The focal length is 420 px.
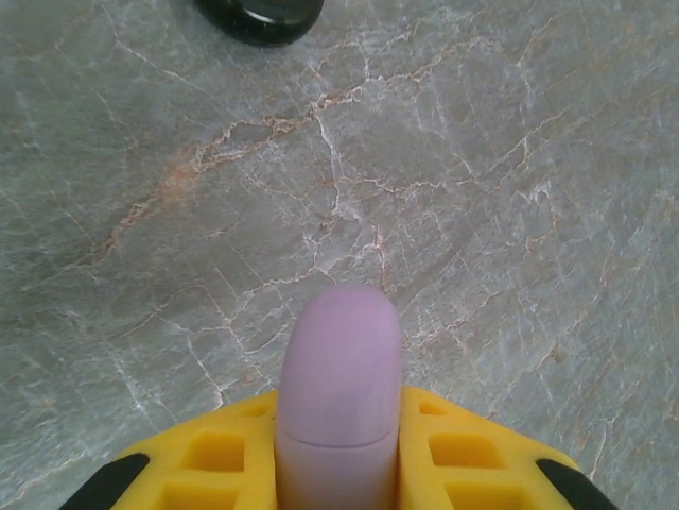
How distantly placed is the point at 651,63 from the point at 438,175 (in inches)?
10.82

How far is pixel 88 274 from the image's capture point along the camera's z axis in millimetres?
123

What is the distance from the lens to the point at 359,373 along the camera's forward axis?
0.064 meters

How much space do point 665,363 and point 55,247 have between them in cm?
42.6

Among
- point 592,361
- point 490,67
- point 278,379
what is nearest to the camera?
point 278,379

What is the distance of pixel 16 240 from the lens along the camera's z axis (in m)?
0.114

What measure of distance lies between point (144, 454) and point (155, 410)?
77 mm

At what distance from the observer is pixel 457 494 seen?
0.183ft

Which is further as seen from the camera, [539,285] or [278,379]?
[539,285]

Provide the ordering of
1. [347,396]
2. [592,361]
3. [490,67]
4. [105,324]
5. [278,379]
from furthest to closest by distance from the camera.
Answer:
[592,361]
[490,67]
[278,379]
[105,324]
[347,396]

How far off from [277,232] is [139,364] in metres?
0.064

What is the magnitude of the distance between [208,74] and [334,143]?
0.054m

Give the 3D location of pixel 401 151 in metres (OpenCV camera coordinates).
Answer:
(0.031, -0.048, 0.190)

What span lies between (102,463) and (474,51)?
0.795 feet

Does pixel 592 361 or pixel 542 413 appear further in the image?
pixel 592 361

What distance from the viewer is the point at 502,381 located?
0.225 m

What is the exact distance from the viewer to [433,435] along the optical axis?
68mm

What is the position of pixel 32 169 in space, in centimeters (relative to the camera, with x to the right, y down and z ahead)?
(-8.5, -2.4, 11.6)

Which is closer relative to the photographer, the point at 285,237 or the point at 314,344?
the point at 314,344

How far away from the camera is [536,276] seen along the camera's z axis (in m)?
0.244

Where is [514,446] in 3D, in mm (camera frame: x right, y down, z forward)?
(28, 29, 64)

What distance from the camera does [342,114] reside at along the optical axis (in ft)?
0.568

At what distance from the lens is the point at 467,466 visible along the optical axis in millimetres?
69
